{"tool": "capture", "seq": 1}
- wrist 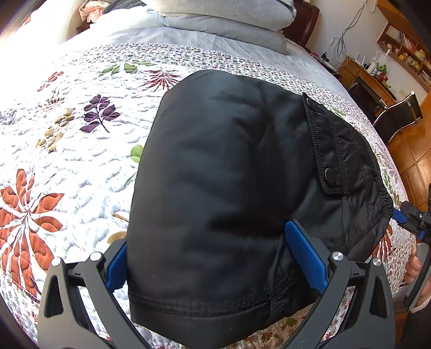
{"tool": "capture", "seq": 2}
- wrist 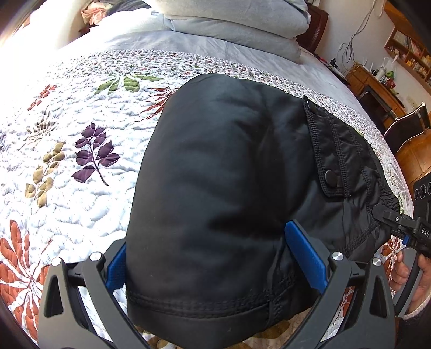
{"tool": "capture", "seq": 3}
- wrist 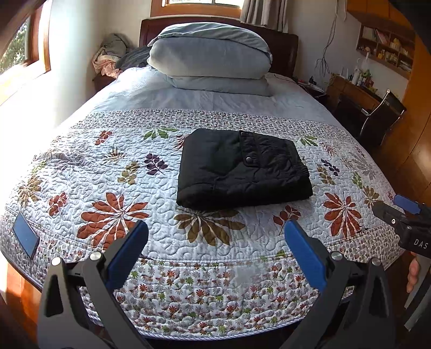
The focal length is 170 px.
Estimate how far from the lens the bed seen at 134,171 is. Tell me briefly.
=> The depth of the bed seen at 134,171 is 0.428 metres.
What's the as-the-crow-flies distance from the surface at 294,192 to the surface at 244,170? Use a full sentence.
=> The vector from the surface at 294,192 to the surface at 244,170 has a length of 0.137 metres.
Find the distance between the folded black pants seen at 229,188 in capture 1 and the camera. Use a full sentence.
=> The scene depth at the folded black pants seen at 229,188 in capture 1 is 0.094 metres.
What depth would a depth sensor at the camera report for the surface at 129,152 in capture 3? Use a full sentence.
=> The surface at 129,152 in capture 3 sits 0.485 metres from the camera.
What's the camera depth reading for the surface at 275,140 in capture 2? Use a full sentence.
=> Seen from the camera, the surface at 275,140 in capture 2 lies at a depth of 0.132 metres.
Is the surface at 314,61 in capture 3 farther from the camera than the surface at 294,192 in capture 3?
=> yes
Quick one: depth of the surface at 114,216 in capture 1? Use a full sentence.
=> The surface at 114,216 in capture 1 sits 0.133 metres from the camera.
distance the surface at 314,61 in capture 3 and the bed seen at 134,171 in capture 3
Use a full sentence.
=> Measured in 3D, the distance from the surface at 314,61 in capture 3 to the bed seen at 134,171 in capture 3 is 2.586 metres.
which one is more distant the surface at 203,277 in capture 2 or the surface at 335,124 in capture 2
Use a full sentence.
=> Between the surface at 203,277 in capture 2 and the surface at 335,124 in capture 2, the one lying at greater depth is the surface at 335,124 in capture 2.
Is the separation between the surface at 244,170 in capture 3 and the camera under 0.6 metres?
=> yes
